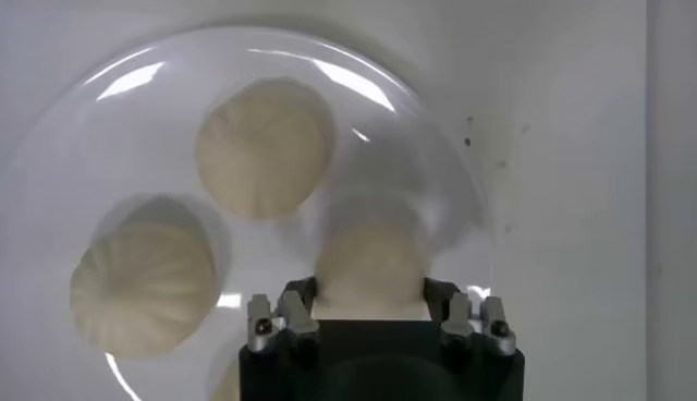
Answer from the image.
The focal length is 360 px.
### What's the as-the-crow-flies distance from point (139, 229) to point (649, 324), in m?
0.393 m

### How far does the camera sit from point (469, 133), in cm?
26.9 cm

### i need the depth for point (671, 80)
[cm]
27.7 cm

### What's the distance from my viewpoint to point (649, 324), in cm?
28.7 cm

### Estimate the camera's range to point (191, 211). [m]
0.245 m

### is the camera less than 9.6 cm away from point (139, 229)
no

